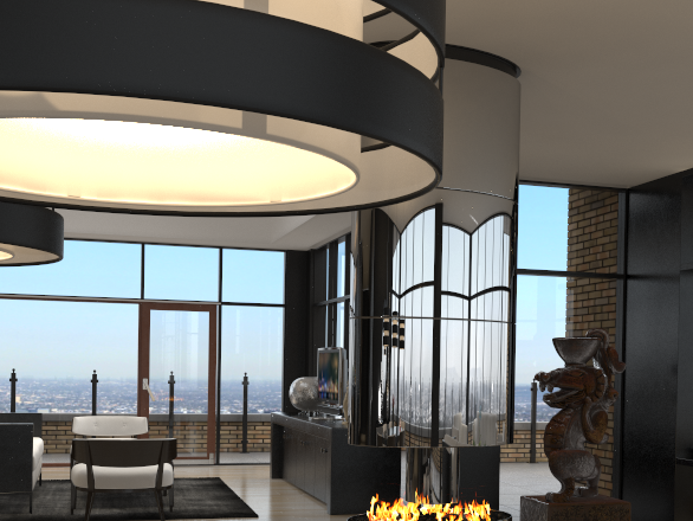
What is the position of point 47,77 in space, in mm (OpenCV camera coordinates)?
(-180, -109, 674)

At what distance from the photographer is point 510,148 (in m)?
5.08

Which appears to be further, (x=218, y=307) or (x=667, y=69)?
(x=218, y=307)

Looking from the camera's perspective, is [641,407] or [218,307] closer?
[641,407]

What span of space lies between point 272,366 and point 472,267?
346 inches

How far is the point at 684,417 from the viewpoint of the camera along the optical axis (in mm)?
7414

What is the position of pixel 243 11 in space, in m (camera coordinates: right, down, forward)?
(-0.07, -0.16, 0.71)

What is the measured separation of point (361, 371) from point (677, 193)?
3826 mm

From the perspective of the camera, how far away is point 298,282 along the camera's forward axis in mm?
13483

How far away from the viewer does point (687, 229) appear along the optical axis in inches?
297

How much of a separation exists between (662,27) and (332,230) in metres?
7.15

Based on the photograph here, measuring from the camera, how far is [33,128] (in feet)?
2.61

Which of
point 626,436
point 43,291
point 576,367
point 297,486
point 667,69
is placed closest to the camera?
point 667,69

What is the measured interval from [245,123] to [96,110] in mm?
102

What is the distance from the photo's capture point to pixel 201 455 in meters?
13.0

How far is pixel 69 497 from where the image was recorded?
9.60 metres

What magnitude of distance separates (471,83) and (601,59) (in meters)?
0.66

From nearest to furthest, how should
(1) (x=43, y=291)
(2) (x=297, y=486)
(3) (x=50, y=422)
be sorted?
(2) (x=297, y=486)
(1) (x=43, y=291)
(3) (x=50, y=422)

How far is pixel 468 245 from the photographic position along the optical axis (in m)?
4.85

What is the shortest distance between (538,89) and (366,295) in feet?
5.25

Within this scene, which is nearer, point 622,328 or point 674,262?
point 674,262

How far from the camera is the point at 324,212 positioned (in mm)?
1145

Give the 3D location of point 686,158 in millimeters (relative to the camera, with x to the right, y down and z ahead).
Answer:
(2336, -708, 7137)
